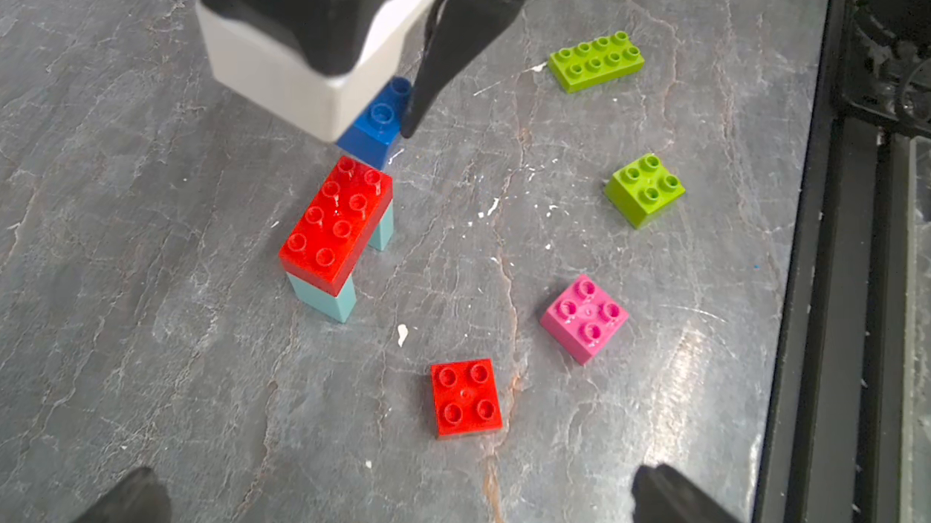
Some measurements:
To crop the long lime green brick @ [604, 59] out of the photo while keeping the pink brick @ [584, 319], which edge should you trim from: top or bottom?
Top

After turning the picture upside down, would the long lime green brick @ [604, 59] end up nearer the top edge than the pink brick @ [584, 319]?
No

